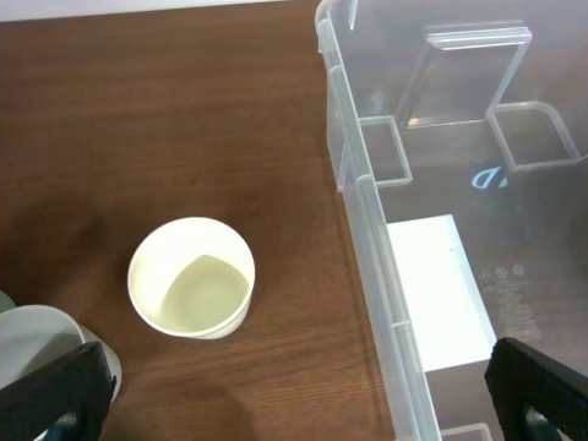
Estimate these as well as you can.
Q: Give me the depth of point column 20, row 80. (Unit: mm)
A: 430
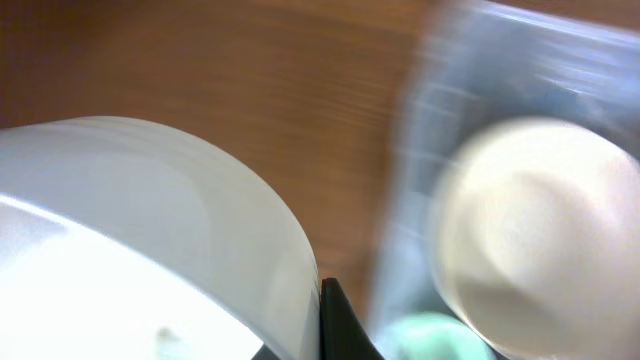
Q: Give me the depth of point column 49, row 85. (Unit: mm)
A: 330
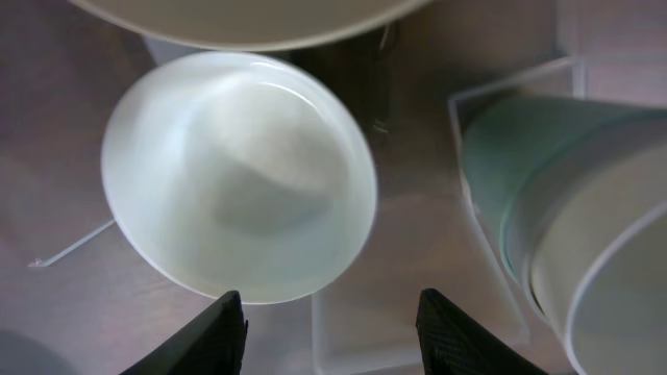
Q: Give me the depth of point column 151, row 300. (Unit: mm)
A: 264
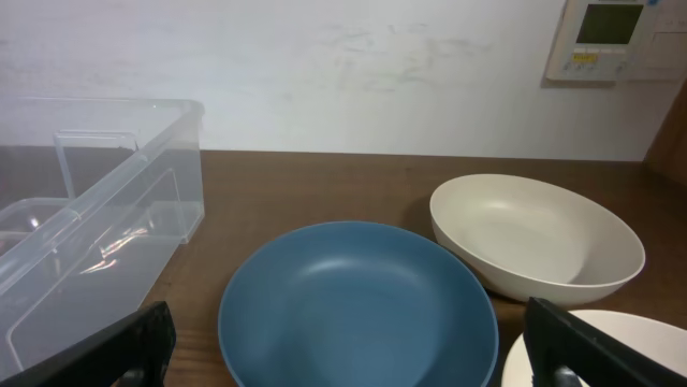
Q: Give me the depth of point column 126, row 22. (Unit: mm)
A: 539
